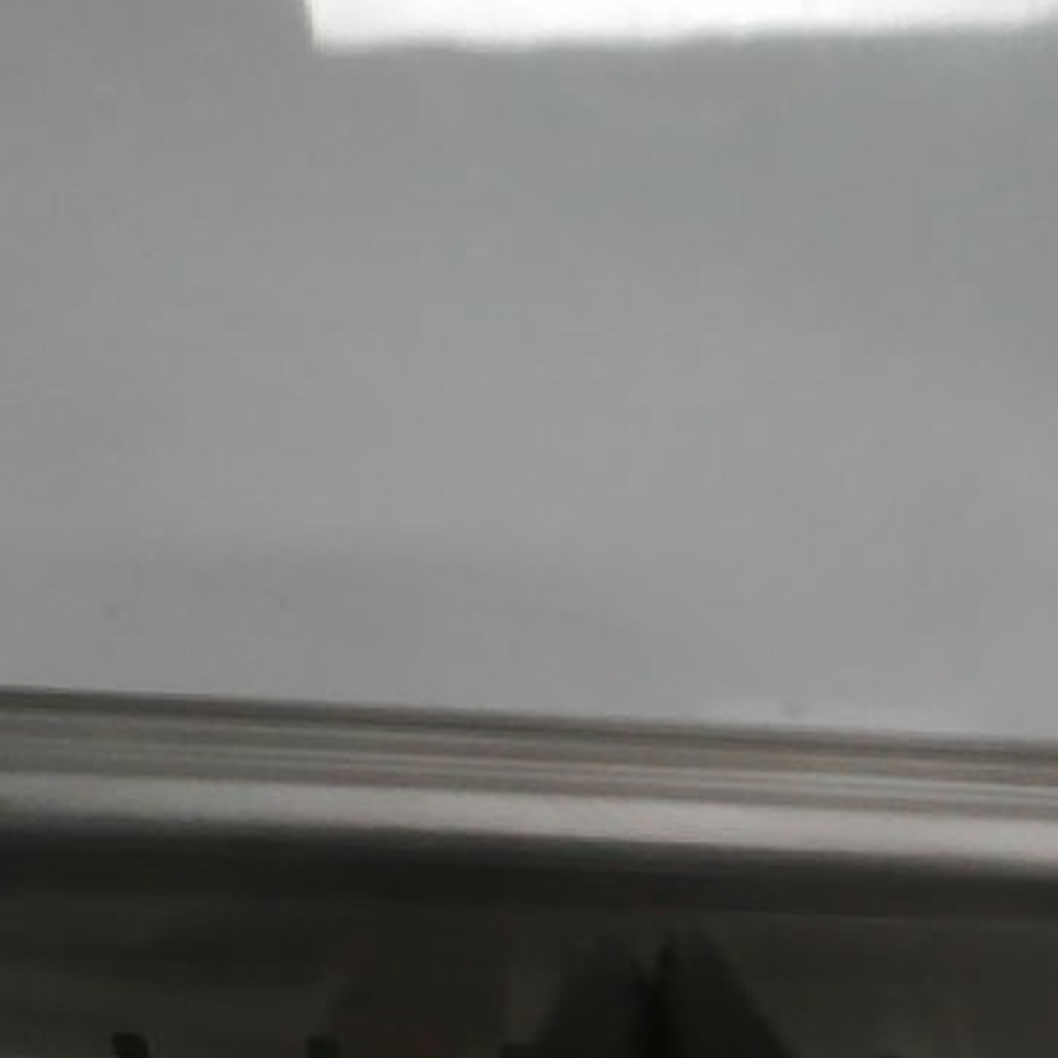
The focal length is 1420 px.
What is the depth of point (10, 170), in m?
0.20
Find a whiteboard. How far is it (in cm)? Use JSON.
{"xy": [934, 374], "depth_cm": 20.1}
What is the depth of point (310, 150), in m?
0.20
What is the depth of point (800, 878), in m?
0.19
